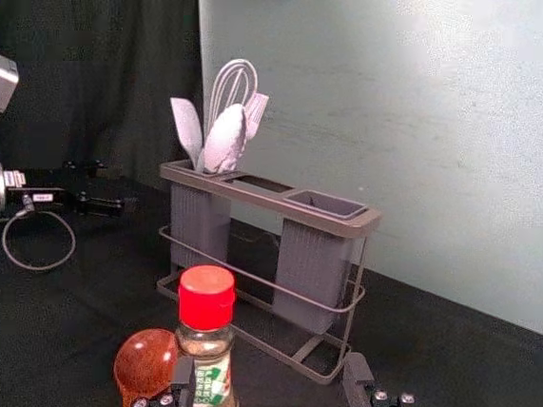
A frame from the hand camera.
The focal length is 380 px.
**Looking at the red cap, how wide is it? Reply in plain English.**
Edge to edge, the red cap spans 2.9cm.

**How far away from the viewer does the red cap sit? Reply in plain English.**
The red cap lies at roughly 19.1cm from the camera.

